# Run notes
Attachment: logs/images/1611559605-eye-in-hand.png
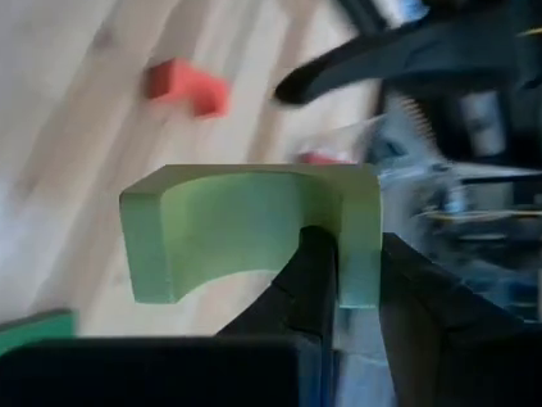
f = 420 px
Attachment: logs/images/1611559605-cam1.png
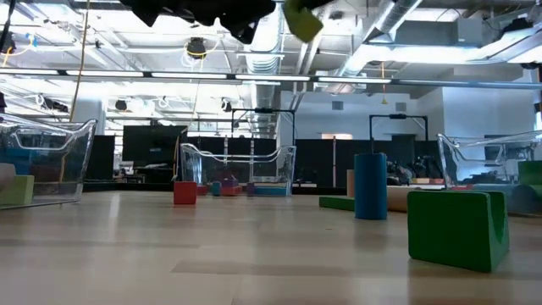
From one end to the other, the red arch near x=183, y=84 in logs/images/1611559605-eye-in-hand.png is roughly 2.8 in.
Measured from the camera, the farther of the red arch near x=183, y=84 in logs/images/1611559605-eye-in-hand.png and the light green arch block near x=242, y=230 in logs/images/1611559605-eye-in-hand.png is the red arch.
